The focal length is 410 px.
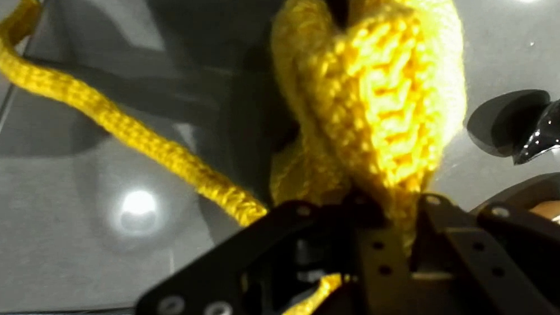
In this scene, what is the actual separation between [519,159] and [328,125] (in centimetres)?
23.5

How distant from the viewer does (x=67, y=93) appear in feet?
0.636

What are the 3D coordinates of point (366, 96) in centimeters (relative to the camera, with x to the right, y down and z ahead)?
(2.6, -1.8, 11.9)

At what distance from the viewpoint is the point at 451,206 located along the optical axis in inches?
4.88

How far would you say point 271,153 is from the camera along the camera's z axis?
255 mm

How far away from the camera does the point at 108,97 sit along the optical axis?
0.211 meters

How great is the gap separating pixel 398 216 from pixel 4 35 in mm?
185

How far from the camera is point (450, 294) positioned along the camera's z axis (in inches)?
3.55

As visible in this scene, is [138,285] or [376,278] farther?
[138,285]

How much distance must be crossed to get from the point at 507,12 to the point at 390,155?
0.618 feet

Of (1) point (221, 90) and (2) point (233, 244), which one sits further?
(1) point (221, 90)

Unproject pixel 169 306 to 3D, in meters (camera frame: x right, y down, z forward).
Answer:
(-0.022, 0.030, 0.086)

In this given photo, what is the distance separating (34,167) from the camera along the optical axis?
0.729 feet

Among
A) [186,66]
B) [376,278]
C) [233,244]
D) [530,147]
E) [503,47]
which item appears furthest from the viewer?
[530,147]

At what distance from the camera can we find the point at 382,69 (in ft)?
0.392

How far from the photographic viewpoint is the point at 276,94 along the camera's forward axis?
235mm

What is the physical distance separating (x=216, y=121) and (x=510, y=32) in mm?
196

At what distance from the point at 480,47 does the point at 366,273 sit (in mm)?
223

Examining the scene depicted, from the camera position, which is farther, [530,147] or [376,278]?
[530,147]

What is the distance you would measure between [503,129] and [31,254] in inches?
12.87

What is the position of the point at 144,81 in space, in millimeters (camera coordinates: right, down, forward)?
(-69, -39, 212)

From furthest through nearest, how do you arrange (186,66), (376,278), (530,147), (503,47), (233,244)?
(530,147) → (503,47) → (186,66) → (233,244) → (376,278)

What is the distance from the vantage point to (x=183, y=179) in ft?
0.816
